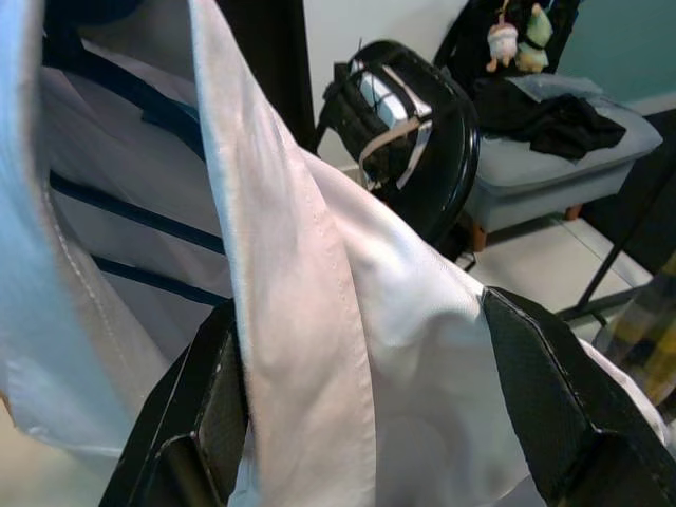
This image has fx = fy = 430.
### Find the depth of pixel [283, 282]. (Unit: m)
0.086

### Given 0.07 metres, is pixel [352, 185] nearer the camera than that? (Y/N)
N

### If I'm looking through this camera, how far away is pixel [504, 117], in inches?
37.8

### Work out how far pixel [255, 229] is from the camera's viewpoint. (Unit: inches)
3.1

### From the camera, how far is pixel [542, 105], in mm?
923

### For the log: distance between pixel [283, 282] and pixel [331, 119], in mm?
606

